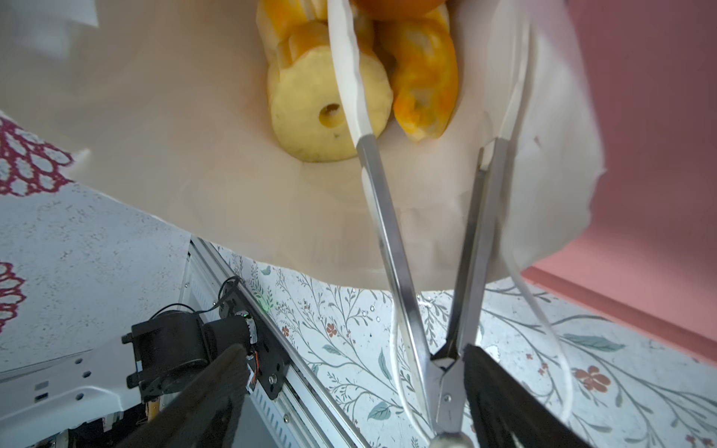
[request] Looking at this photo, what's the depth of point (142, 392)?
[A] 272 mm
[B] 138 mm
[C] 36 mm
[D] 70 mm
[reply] A
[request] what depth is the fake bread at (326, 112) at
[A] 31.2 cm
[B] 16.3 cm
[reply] B
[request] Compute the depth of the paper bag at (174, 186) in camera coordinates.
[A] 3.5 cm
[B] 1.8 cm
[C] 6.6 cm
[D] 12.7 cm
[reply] D
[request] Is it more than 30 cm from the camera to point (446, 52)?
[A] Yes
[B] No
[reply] B
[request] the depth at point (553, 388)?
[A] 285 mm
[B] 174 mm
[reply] B
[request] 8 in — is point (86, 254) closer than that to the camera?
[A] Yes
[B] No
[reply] B
